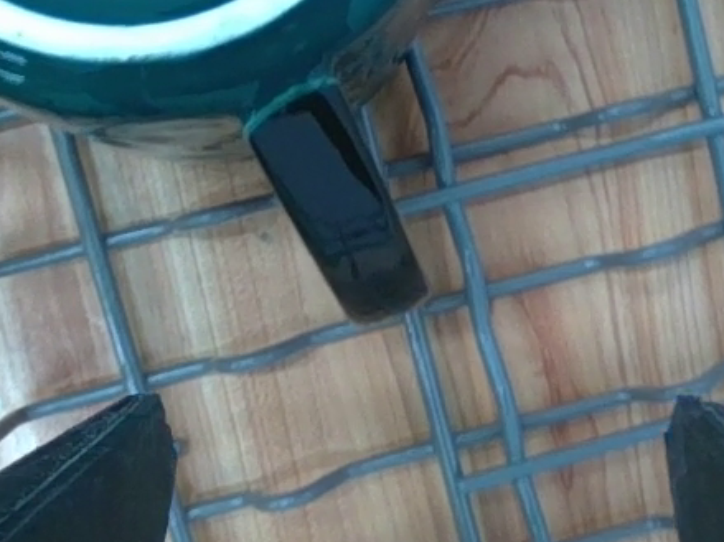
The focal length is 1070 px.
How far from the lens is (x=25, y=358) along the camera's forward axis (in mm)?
219

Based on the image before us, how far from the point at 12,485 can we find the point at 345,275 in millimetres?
59

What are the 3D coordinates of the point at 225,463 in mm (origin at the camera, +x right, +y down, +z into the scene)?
(-28, 40, 223)

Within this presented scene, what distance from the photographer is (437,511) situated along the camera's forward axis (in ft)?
0.740

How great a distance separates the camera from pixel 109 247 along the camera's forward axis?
0.712ft

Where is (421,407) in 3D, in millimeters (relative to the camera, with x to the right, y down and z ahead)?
(13, 29, 224)

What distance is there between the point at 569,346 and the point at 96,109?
127mm

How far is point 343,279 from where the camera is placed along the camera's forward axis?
0.156 meters

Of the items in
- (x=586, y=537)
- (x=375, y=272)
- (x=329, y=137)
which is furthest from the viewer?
(x=586, y=537)

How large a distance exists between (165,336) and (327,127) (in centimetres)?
10.0

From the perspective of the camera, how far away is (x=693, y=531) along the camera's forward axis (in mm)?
134

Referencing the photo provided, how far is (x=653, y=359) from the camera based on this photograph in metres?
0.225

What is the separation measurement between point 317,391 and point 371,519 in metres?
0.030

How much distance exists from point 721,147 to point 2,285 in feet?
0.483

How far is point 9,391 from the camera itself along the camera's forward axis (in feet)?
0.722

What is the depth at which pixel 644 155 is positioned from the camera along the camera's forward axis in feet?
0.724

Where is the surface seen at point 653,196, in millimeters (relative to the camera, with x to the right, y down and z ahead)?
(62, -16, 222)

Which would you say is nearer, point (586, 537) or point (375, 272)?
point (375, 272)

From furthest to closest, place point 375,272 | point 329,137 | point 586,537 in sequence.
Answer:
point 586,537
point 375,272
point 329,137

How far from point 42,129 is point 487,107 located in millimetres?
89

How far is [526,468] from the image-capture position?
214mm
